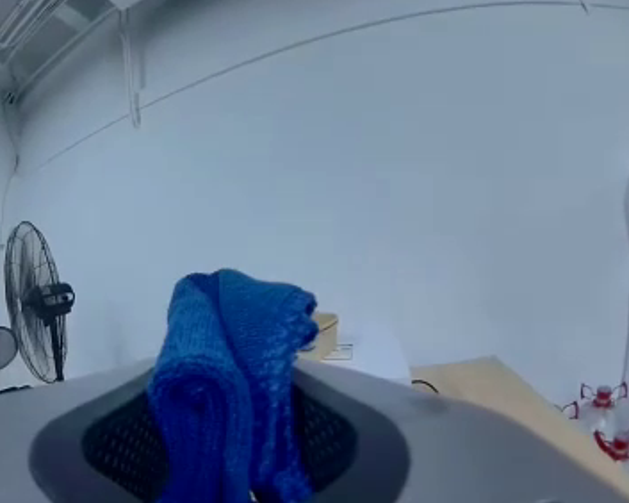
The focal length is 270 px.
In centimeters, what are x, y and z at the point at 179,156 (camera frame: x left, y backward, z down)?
(72.3, -129.5, -53.3)

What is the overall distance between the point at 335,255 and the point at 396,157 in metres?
0.477

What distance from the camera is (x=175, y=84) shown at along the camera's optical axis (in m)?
1.312

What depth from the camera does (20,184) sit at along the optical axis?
5.438ft

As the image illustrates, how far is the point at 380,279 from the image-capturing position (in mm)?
1134

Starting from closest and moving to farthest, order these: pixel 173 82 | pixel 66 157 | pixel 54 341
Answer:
1. pixel 54 341
2. pixel 173 82
3. pixel 66 157

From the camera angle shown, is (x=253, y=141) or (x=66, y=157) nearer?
(x=253, y=141)

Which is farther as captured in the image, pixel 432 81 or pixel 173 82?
pixel 173 82

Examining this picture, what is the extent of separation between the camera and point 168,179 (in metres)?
1.302

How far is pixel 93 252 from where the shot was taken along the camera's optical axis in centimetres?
140.0

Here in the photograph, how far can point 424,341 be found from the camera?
1.103 meters

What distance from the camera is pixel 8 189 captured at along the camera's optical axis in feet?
5.444

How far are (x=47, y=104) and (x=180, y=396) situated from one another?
11.133 ft

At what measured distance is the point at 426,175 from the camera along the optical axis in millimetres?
1110

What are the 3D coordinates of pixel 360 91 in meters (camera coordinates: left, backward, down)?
(-0.245, -1.149, -0.706)

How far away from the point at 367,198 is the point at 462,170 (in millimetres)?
407

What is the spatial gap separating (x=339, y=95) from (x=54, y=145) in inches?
96.16

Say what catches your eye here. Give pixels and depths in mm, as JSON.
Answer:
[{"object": "bunched blue cloth", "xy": [228, 395], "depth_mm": 71}]
